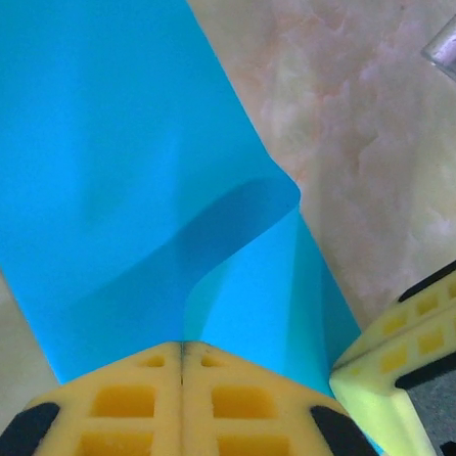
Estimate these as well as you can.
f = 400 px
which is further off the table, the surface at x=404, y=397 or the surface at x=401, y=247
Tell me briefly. The surface at x=404, y=397 is higher.
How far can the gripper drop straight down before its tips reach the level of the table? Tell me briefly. The tips are 23 mm up.
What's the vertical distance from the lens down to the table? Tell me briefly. It's 113 mm up.
